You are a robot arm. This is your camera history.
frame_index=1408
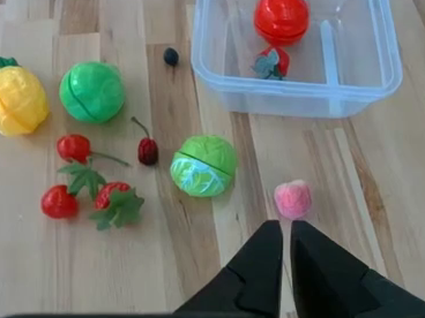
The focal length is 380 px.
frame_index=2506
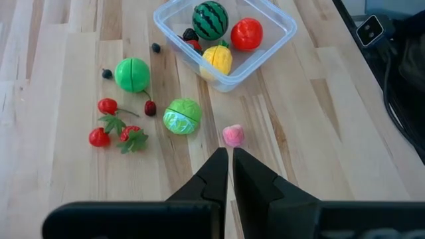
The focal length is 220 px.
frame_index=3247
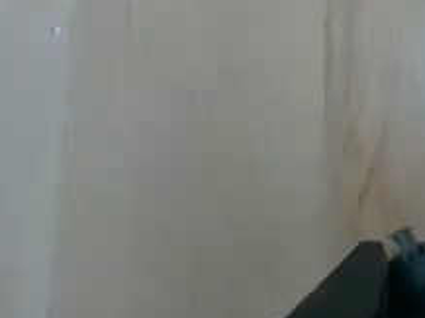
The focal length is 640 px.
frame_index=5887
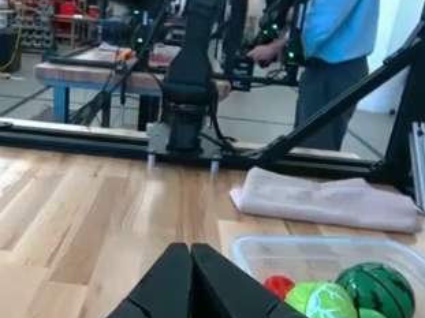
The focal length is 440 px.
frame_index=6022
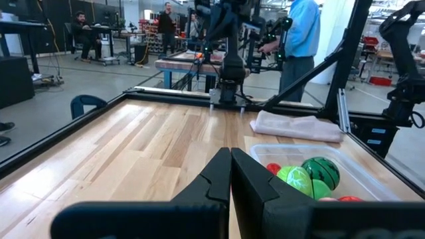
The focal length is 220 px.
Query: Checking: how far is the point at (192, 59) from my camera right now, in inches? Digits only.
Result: 76.2
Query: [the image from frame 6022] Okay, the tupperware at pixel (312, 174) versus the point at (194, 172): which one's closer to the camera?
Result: tupperware at pixel (312, 174)
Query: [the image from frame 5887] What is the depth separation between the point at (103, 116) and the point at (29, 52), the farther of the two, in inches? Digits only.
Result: 106.9
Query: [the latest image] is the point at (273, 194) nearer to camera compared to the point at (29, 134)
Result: yes
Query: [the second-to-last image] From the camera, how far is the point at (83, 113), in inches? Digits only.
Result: 80.0
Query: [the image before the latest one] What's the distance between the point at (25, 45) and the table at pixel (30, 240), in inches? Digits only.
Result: 187.6
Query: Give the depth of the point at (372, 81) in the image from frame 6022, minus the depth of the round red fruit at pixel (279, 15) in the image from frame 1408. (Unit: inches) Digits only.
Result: 168.8
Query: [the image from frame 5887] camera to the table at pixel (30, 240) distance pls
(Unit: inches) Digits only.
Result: 17.3
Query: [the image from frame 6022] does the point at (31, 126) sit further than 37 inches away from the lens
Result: yes
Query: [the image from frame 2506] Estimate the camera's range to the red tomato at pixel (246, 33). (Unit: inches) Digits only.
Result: 13.7
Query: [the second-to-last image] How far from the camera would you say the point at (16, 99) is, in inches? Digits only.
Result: 156.0
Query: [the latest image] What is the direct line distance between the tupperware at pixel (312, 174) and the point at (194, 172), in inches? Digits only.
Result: 7.9
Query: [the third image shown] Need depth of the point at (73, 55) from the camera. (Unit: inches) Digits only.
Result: 4.9
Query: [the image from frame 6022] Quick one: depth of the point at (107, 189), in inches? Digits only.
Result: 13.3
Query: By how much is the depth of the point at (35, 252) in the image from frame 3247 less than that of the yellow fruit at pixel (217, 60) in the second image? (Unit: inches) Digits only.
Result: 7.7
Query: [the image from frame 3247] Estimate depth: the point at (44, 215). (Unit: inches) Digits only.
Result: 4.8
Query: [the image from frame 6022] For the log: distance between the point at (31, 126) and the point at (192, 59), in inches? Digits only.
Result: 70.4
